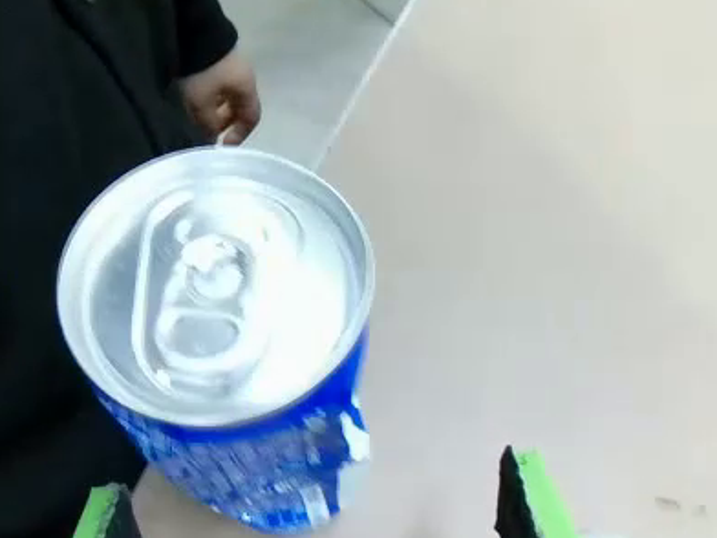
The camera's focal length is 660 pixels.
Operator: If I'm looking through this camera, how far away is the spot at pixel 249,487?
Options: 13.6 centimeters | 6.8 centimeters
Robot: 13.6 centimeters
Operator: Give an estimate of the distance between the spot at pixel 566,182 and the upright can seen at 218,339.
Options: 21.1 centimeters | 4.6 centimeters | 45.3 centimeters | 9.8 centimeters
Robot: 21.1 centimeters
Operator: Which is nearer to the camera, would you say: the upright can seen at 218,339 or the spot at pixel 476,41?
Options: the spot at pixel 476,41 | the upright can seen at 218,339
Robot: the upright can seen at 218,339
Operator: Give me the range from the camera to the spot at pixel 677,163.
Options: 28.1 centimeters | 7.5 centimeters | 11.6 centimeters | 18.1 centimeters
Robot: 28.1 centimeters
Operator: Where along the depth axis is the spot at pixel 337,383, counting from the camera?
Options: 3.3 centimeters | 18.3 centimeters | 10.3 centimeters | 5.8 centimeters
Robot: 10.3 centimeters
